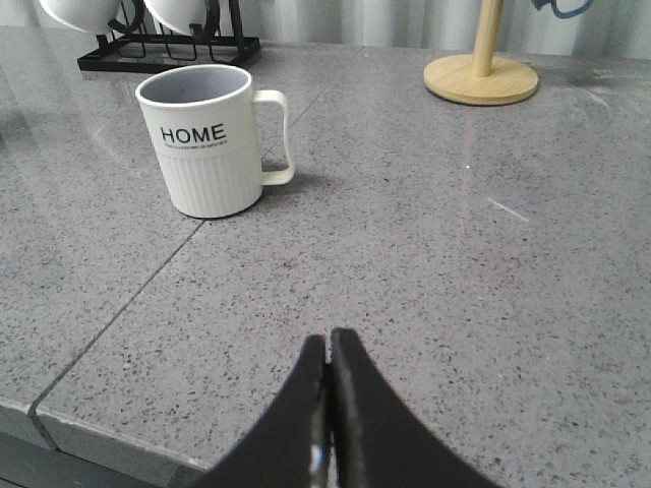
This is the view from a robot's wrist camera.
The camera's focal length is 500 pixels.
Which is closest to the camera between the surface at x=544, y=450 and the surface at x=559, y=299?
(A) the surface at x=544, y=450 (B) the surface at x=559, y=299
=> A
Find out if the surface at x=122, y=299 is farther than 200 millimeters from the camera
(A) No (B) Yes
=> B
Estimate, in the real 3D scene, the distance from the surface at x=544, y=450 to the surface at x=514, y=449. Roughly is fine.
=> 14 millimeters.
What distance separates the surface at x=40, y=42 from the camera?
(A) 175 millimeters (B) 817 millimeters (C) 379 millimeters
=> B
Please report the distance between the lens and the surface at x=514, y=449.
(A) 235 millimeters (B) 137 millimeters (C) 405 millimeters (D) 80 millimeters
=> A
How far away from the viewer does the surface at x=312, y=141 sit?
(A) 109 millimeters (B) 492 millimeters (C) 51 millimeters (D) 232 millimeters
=> B
how far away is the surface at x=599, y=278 from the camera in this shot
(A) 521 millimeters (B) 322 millimeters
=> B
